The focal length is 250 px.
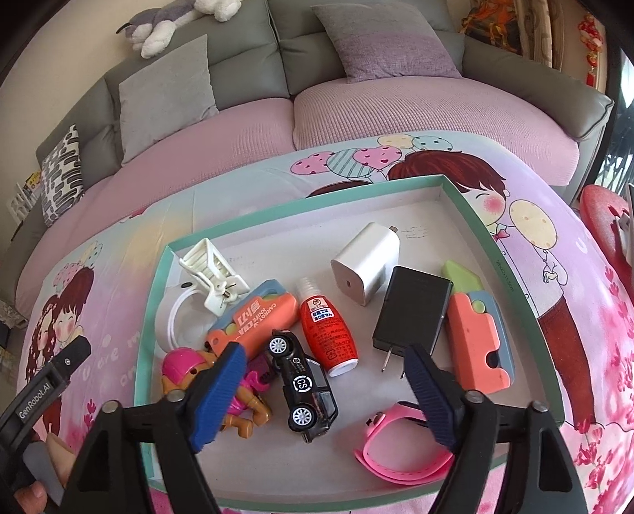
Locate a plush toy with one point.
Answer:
(183, 18)

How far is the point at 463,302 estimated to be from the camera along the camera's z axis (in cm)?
14.0

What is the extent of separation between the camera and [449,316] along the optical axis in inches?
5.59

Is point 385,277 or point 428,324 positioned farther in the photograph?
point 385,277

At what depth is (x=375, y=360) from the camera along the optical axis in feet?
0.493

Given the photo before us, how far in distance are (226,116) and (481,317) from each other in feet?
2.536

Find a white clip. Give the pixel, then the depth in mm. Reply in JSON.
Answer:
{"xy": [210, 272], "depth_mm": 171}

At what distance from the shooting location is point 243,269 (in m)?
0.224

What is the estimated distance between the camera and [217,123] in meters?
0.598

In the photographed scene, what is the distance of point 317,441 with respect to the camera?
0.125 metres

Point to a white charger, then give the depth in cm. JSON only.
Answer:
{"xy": [367, 262], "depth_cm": 15.1}

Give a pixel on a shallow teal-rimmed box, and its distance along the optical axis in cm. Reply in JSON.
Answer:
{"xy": [461, 210], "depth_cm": 19.3}

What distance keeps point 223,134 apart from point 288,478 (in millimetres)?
638

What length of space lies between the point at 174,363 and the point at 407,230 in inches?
8.19

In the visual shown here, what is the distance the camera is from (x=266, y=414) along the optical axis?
0.398ft

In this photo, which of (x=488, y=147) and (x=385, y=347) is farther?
(x=488, y=147)

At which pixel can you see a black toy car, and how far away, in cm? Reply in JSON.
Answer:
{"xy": [301, 384], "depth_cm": 12.3}

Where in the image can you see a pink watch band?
(404, 450)

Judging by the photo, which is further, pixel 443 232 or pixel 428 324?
pixel 443 232

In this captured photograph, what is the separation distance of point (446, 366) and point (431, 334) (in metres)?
0.033

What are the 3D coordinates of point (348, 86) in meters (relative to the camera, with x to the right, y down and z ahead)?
(0.082, -0.477, 0.578)

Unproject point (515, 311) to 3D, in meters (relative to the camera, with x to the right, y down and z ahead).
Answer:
(0.139, 0.035, 0.132)

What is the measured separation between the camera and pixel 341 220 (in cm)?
23.3
